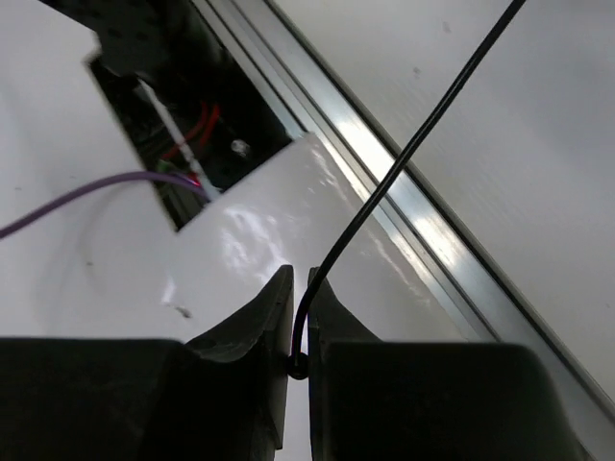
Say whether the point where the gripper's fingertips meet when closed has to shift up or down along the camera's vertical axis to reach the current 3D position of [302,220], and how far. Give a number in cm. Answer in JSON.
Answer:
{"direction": "up", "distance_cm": 2.4}

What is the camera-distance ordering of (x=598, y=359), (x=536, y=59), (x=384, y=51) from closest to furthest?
(x=598, y=359)
(x=536, y=59)
(x=384, y=51)

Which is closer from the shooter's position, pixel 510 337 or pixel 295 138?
pixel 510 337

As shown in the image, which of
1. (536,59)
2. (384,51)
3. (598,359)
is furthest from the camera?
(384,51)

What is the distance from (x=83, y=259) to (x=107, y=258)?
0.92 inches

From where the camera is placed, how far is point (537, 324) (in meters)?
0.223

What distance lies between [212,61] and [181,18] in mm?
53

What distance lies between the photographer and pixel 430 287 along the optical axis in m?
0.238

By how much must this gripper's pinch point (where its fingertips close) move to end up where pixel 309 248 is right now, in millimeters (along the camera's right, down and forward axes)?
(2, -5, 108)

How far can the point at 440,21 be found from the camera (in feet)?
0.909

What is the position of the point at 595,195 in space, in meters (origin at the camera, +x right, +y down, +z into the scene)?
(0.170, -0.020, 0.227)

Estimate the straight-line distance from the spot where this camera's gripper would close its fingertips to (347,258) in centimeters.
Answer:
10.3

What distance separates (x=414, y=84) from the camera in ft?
0.891

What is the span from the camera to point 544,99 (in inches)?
9.71

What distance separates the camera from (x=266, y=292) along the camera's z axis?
0.113 metres

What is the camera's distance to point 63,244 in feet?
1.025

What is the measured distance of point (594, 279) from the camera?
218 millimetres

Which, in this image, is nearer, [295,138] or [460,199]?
[460,199]

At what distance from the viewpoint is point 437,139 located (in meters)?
0.259

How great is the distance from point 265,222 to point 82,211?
168 mm

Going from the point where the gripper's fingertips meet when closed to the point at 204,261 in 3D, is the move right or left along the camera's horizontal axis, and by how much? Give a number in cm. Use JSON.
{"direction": "left", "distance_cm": 7.6}

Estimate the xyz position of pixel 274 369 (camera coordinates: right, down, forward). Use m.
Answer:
(-0.008, 0.028, 0.074)

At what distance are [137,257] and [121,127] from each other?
119 mm

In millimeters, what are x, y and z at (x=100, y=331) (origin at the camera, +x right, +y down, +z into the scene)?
(-165, 80, 286)

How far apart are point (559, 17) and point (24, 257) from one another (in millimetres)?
455

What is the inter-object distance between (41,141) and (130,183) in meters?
0.111
